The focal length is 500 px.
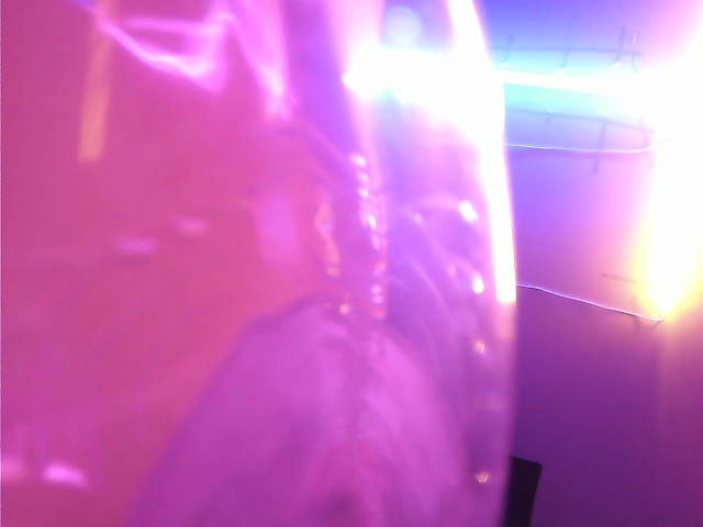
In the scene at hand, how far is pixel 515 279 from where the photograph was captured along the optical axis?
5.301ft

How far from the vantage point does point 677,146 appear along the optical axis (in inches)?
56.56

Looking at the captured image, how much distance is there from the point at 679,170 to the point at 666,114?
16.5 cm

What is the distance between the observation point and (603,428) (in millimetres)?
1595

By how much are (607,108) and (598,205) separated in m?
0.285

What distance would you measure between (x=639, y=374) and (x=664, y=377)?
6.7 centimetres

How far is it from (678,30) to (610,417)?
1157 millimetres

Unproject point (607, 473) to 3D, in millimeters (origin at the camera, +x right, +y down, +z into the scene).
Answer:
(797, 675, 1598)

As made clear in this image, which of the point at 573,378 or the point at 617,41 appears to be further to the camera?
the point at 573,378

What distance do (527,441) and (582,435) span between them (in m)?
0.171

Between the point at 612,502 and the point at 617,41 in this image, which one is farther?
the point at 612,502

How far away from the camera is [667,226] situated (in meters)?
1.482

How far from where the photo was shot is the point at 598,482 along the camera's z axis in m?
1.607

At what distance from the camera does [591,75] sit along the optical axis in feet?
4.786

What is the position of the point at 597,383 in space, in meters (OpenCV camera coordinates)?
(0.757, 0.386, 1.591)

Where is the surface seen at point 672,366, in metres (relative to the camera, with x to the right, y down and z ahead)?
(0.957, 0.317, 1.526)

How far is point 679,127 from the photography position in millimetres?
1425

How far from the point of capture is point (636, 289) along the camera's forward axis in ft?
5.020

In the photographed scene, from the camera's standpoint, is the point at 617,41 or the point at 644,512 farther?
the point at 644,512

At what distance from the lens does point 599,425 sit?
159.8 cm

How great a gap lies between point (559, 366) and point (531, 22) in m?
1.058
